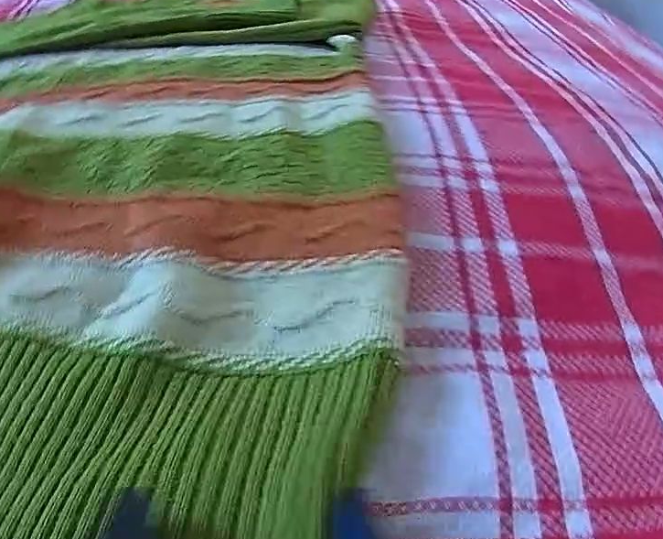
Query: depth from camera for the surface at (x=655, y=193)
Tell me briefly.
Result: Estimated at 23.8 centimeters.
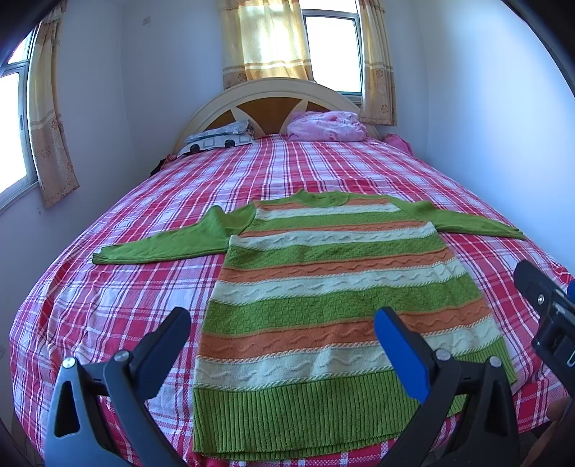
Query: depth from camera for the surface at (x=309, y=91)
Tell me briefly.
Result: Estimated at 140.5 centimeters.
